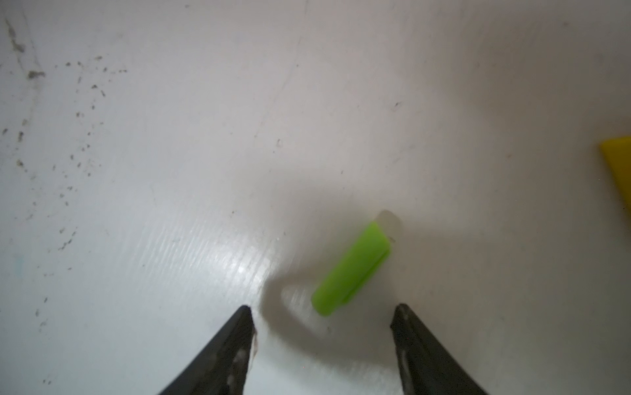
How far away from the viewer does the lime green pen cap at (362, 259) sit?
approximately 9.5 centimeters

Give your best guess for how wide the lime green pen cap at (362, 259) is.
approximately 1.4 centimeters

